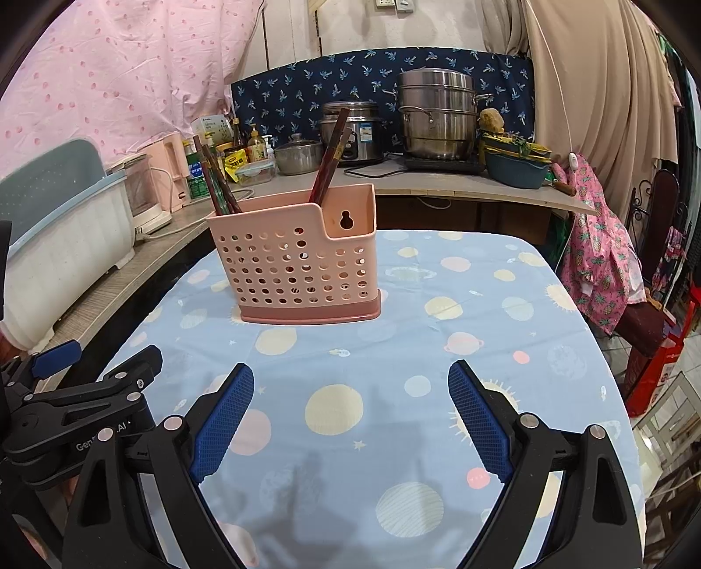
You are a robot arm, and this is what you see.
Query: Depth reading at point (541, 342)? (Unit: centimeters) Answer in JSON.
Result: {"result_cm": 25.3}
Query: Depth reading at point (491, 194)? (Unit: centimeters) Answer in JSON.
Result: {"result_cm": 62.4}
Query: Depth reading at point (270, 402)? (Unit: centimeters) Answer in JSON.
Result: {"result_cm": 23.9}
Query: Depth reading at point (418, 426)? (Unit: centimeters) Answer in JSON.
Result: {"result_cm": 20.5}
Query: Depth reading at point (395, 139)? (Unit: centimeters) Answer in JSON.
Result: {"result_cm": 108.5}
